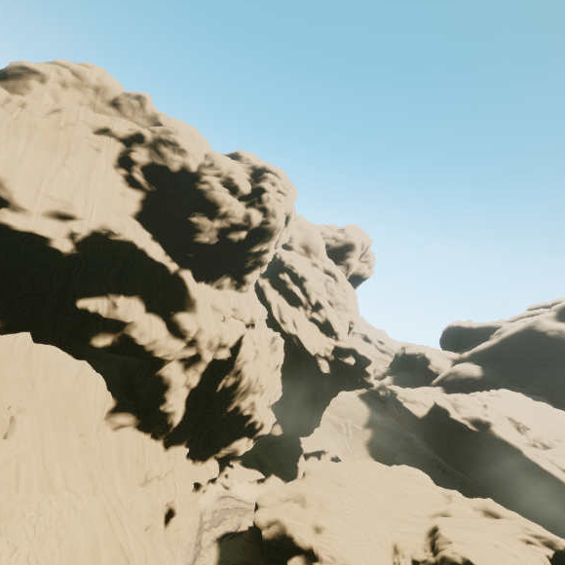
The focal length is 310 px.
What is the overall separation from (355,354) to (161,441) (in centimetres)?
3542

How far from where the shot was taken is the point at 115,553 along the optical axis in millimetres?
12898

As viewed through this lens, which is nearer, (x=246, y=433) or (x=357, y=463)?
(x=357, y=463)

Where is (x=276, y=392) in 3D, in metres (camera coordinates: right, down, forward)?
(-0.94, 15.69, 44.51)

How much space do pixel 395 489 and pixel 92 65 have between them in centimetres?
5453

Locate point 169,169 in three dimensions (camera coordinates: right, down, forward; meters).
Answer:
(-12.70, -12.77, 35.20)

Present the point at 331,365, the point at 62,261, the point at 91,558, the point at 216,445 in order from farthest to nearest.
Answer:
1. the point at 331,365
2. the point at 216,445
3. the point at 62,261
4. the point at 91,558

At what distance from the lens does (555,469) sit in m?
42.3

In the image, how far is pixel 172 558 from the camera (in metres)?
23.1

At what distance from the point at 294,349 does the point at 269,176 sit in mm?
27620

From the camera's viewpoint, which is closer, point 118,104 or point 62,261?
point 62,261

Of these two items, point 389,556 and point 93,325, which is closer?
point 389,556

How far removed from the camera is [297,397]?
4799 centimetres

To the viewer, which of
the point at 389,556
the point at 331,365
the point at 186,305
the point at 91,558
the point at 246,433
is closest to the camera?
the point at 91,558

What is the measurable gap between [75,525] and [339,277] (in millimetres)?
57541

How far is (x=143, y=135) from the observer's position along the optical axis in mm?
34940

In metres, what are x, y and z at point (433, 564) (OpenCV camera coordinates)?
(8.98, 16.76, 18.43)

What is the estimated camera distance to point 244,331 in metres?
34.0

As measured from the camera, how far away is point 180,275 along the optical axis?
102ft

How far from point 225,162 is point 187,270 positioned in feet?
51.3

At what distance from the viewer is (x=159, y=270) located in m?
30.4

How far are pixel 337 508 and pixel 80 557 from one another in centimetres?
1975

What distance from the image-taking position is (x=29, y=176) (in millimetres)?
24594
